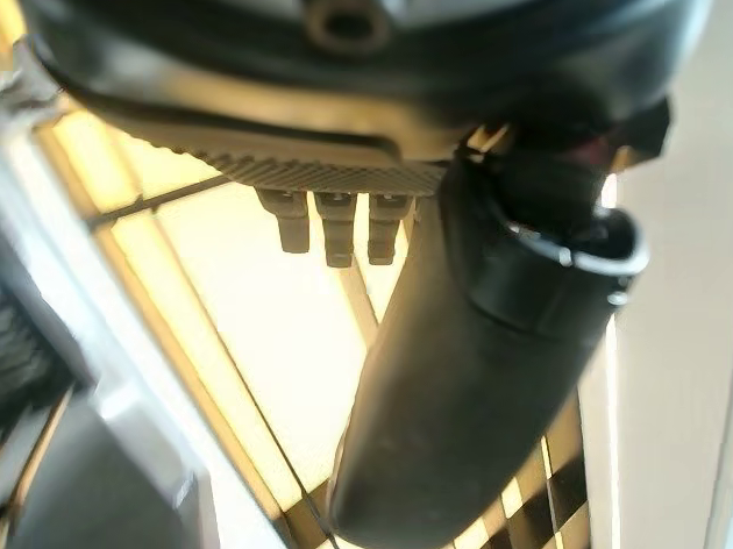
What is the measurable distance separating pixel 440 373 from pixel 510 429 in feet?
0.063

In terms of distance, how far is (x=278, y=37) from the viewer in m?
0.049

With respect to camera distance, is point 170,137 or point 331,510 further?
point 331,510

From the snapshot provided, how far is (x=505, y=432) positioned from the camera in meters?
0.066

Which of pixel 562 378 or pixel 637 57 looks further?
pixel 562 378

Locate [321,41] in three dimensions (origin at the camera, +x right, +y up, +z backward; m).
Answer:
(-0.006, 0.031, -0.049)

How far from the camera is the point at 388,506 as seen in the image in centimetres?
7.9

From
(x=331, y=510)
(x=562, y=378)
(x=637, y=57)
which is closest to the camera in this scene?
(x=637, y=57)

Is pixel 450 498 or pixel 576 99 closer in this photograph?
pixel 576 99

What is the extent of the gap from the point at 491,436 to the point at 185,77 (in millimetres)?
80

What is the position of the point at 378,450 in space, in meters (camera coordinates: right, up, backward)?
(0.003, -0.038, -0.075)

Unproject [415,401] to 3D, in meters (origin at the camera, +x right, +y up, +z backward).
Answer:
(0.010, -0.025, -0.067)

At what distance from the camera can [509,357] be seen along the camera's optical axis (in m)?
0.058

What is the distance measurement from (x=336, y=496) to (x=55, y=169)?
1.436 ft

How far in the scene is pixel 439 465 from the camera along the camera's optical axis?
7.1cm

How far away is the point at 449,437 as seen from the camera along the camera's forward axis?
67 millimetres

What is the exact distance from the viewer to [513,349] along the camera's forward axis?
0.186 feet

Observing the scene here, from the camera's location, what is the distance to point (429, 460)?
0.230 ft

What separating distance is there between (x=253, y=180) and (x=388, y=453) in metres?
0.067

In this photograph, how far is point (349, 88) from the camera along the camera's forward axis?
53 millimetres

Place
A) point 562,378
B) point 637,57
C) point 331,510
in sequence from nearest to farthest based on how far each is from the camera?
point 637,57 → point 562,378 → point 331,510

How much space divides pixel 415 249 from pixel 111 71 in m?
0.054

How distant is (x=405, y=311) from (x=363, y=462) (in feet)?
0.124
